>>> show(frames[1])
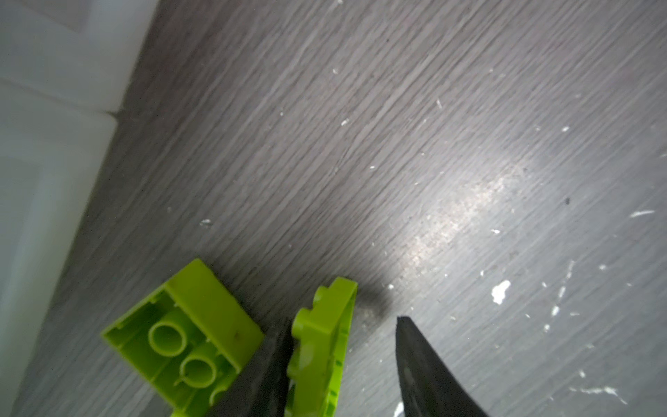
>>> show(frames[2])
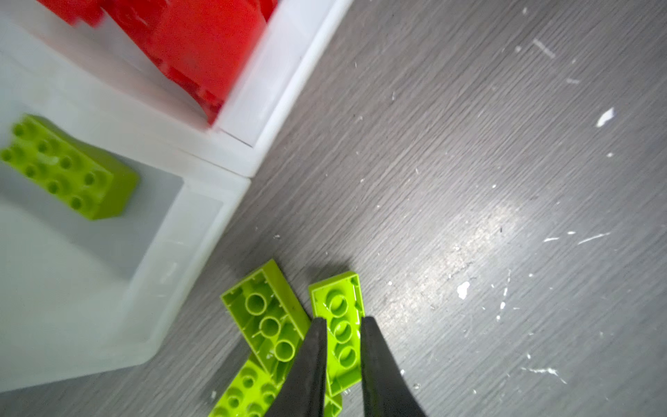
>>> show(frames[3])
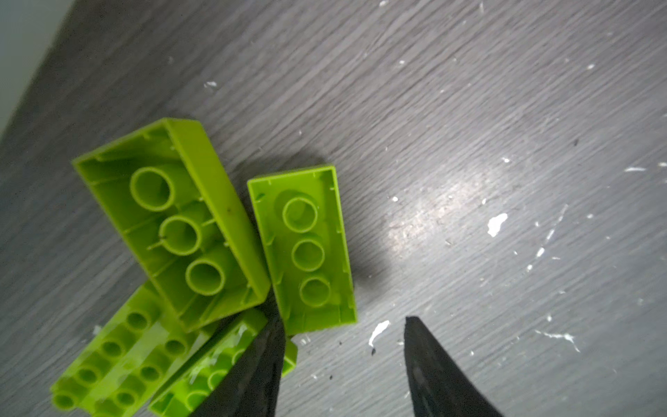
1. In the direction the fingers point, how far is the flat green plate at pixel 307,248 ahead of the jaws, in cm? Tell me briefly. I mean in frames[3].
Something like 1.5 cm.
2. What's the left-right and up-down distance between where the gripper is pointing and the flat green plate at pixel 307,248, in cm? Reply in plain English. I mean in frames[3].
1.3 cm to the left and 2.9 cm up, then it's aligned.
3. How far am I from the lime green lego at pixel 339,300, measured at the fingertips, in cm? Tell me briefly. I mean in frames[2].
Around 5.4 cm to the lime green lego at pixel 339,300.
